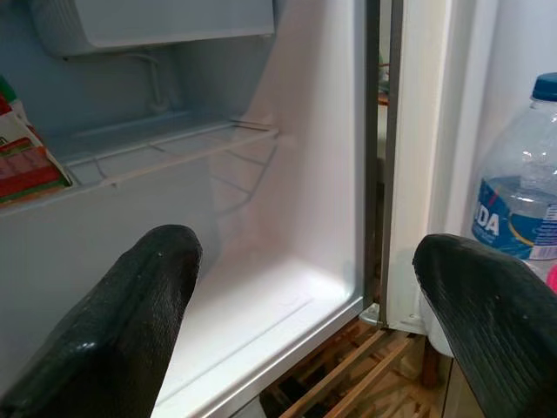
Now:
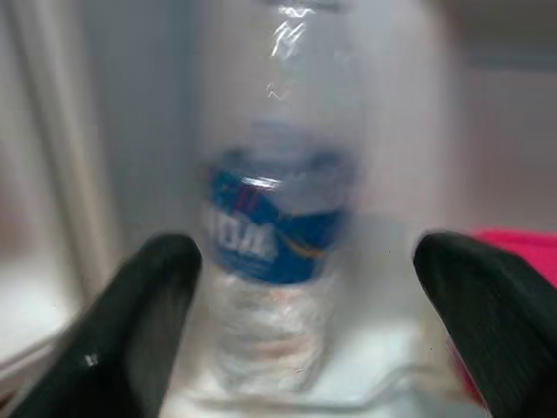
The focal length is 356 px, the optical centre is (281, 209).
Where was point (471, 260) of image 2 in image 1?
on the gripper
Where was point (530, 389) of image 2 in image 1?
on the gripper
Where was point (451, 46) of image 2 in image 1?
out of view
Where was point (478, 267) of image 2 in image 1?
on the gripper
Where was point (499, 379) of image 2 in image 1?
on the gripper
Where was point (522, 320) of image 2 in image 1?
on the gripper
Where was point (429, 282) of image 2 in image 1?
on the gripper
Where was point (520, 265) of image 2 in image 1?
on the gripper
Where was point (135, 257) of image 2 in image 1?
on the gripper
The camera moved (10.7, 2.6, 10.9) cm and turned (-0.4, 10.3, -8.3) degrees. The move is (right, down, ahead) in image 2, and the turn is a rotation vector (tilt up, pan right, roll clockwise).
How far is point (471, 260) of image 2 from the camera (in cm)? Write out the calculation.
Match in image 1: it moves with the camera, so can't triangulate
Estimated depth: about 7.6 cm
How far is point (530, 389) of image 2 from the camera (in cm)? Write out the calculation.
Match in image 1: it moves with the camera, so can't triangulate
Estimated depth: about 6.1 cm
